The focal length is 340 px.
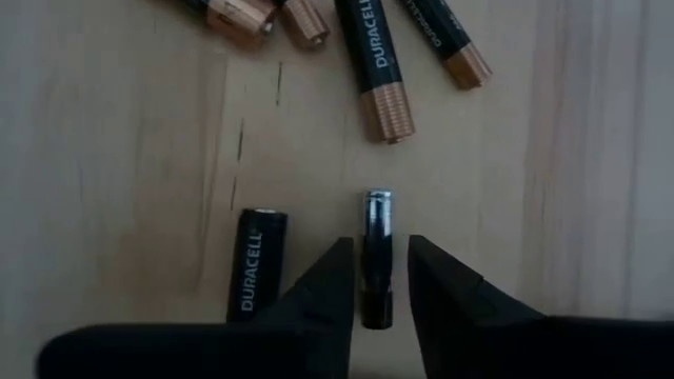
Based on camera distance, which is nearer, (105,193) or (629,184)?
(105,193)

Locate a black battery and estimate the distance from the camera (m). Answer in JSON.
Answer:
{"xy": [258, 276], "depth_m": 0.094}

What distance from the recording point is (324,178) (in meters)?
0.109

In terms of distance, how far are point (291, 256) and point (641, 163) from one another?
0.468 ft

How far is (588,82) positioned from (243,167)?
0.132 m

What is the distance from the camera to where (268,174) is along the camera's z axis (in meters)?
0.106

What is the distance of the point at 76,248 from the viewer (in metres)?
0.095

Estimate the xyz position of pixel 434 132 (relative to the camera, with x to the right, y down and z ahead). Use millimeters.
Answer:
(32, -20, 117)

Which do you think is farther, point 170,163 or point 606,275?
point 606,275

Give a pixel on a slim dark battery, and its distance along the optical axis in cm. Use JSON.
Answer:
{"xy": [378, 225], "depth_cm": 10.5}

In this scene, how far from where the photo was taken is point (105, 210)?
9.6 cm

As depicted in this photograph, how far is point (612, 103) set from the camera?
0.133 m

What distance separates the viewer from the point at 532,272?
0.411ft

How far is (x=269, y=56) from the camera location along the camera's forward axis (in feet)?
0.347

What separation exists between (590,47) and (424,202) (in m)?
0.091

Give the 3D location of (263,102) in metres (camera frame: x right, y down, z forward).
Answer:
(-0.024, -0.027, 0.106)

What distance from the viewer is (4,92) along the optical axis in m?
0.092

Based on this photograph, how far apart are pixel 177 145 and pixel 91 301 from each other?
0.164ft
